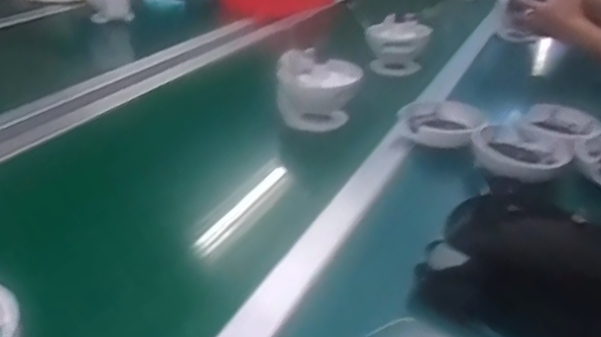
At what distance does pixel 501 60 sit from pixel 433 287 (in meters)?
1.056

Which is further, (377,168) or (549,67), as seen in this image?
(549,67)

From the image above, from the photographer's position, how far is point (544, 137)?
0.823 m

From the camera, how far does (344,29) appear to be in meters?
1.131

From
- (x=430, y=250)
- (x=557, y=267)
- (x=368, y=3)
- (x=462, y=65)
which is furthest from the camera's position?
(x=368, y=3)

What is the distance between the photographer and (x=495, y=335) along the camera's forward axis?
0.526m

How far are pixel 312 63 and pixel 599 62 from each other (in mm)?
640

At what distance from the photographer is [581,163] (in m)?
0.750

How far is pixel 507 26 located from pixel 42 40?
997 millimetres

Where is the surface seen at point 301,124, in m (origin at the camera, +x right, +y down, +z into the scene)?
(0.002, -0.067, 0.925)

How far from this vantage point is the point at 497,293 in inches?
20.92

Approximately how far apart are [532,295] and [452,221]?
3.98 inches

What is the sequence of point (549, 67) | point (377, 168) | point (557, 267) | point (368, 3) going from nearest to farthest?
point (557, 267), point (377, 168), point (549, 67), point (368, 3)

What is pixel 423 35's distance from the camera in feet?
3.619

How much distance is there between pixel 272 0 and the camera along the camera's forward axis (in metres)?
1.737

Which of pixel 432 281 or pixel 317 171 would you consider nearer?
pixel 432 281

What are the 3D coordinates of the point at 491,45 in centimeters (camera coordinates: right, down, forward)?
(46.6, -30.1, 148.9)

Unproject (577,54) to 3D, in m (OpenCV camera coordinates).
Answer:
(0.550, -0.227, 1.209)

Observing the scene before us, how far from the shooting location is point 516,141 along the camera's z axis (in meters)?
0.841

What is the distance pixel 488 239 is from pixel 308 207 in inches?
20.71

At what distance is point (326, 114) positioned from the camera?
0.891m

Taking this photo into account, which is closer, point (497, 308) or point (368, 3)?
point (497, 308)
